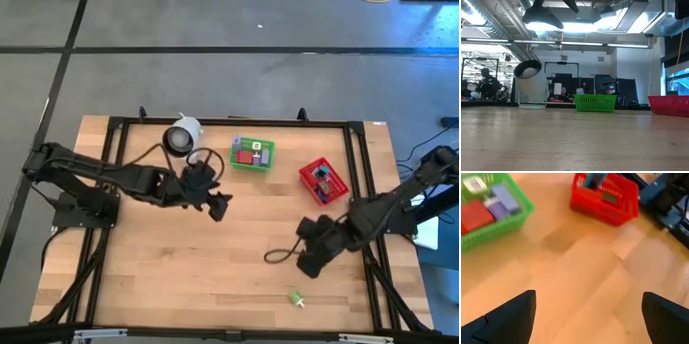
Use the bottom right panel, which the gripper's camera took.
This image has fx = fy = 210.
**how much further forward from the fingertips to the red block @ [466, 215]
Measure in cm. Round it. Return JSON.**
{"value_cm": 21}

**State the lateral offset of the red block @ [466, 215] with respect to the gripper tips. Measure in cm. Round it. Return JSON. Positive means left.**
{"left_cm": 16}

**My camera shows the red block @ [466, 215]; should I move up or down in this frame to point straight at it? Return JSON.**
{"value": "up"}

